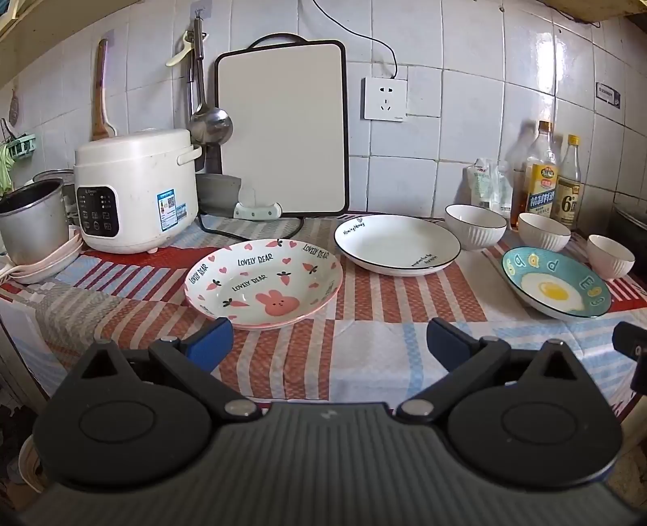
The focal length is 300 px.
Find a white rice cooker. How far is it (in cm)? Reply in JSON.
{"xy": [133, 183], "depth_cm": 40.6}
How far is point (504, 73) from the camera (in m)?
0.500
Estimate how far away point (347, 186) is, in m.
0.605
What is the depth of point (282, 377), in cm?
27.3
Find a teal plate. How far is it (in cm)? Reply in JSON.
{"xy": [551, 282], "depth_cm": 38.2}
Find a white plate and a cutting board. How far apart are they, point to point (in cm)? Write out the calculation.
White plate: at (261, 283), depth: about 39.7 cm
Cutting board: at (282, 95), depth: about 55.0 cm
Gap in the image plane: about 35.7 cm
Depth gap = 55.0 - 39.7 = 15.3 cm
Straight-line distance = sqrt(gap in the image plane^2 + depth gap^2) = sqrt(35.7^2 + 15.3^2) = 38.8 cm
